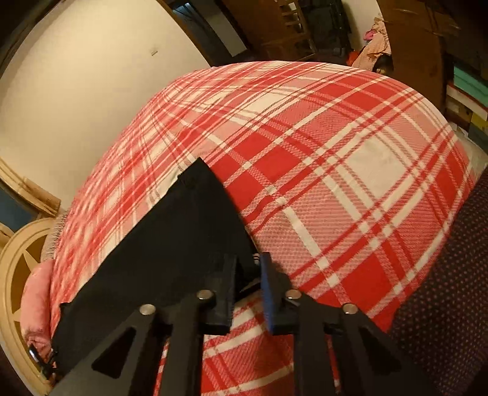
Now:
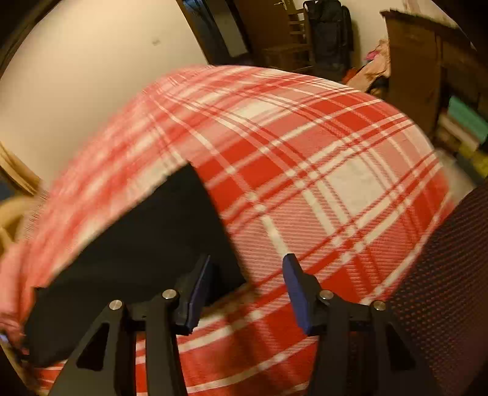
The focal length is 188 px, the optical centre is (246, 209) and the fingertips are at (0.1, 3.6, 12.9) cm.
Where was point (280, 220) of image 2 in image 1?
[303, 210]
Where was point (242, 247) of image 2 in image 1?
[267, 243]
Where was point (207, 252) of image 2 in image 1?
[231, 252]
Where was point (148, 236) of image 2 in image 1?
[171, 241]
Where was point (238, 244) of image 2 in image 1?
[262, 240]
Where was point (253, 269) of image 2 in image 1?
[281, 263]
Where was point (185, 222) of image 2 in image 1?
[206, 223]
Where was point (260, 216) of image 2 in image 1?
[282, 208]
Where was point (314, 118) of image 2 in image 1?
[325, 103]
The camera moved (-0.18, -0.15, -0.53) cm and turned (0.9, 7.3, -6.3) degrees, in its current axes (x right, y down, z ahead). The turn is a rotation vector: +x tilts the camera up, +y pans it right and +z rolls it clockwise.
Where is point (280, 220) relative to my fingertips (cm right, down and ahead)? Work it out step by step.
Match in image 1: (303, 210)
Lens distortion: small
Corrected for the turn = (303, 210) rotated by (-0.9, -7.3, 6.3) degrees = (277, 218)
Disparity in x = 277 − 280 = -3 px, too small to triangulate
Estimated depth ≈ 14.7 cm
Right of the camera = (x − centre x) × depth / focal length = (280 − 246) × 14.7 / 188 = 2.7 cm
Down from the camera = (y − centre y) × depth / focal length = (220 − 209) × 14.7 / 188 = 0.9 cm
Offset = (right, down, depth) − fingertips = (2.7, 0.9, 14.7) − (0.1, 3.6, 12.9) = (2.6, -2.7, 1.8) cm
Is that point where the fingertips would close? no
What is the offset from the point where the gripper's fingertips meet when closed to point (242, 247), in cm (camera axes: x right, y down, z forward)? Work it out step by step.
Match in image 1: (267, 243)
Lens distortion: small
Corrected for the turn = (267, 243) rotated by (-0.9, -7.3, 6.3) degrees = (239, 247)
Disparity in x = 239 − 242 = -3 px, too small to triangulate
Estimated depth ≈ 14.5 cm
Right of the camera = (x − centre x) × depth / focal length = (242 − 246) × 14.5 / 188 = -0.3 cm
Down from the camera = (y − centre y) × depth / focal length = (247 − 209) × 14.5 / 188 = 2.9 cm
Offset = (right, down, depth) − fingertips = (-0.3, 2.9, 14.5) − (0.1, 3.6, 12.9) = (-0.4, -0.7, 1.6) cm
Is that point where the fingertips would close? no
